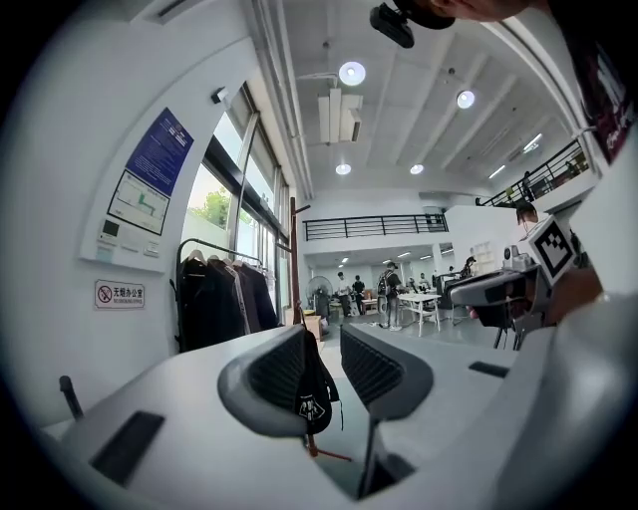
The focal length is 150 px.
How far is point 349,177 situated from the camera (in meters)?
5.495

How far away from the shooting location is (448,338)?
195.4 centimetres

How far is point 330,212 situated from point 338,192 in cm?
91.4

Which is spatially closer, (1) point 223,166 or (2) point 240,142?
(1) point 223,166

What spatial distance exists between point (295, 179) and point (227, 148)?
3.132 metres

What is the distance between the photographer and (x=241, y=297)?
2.703 feet

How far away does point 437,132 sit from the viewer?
323.3 centimetres

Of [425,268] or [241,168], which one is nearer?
[241,168]

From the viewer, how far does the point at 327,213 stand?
555.4 cm

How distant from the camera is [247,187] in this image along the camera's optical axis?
192.7cm

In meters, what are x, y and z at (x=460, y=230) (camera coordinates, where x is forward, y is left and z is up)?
(4.594, -5.434, 0.879)

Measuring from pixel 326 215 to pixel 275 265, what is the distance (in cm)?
311.5

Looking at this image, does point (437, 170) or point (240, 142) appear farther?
point (437, 170)

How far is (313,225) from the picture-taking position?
18.146 ft

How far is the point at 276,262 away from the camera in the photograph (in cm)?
324.8

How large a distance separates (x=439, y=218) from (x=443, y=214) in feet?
1.034

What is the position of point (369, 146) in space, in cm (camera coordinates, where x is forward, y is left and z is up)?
(413.0, -156.4, 343.1)
